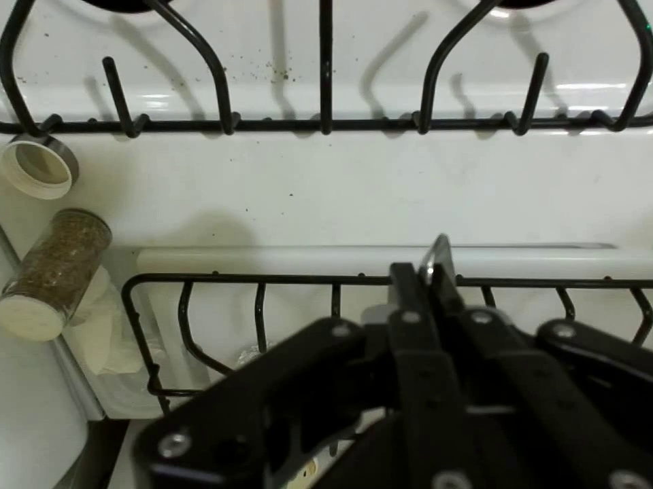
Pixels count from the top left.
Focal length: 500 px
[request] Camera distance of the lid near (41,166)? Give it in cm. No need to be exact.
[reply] About 34 cm.
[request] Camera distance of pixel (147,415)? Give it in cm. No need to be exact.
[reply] About 51 cm.
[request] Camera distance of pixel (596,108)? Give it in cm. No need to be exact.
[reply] About 33 cm.
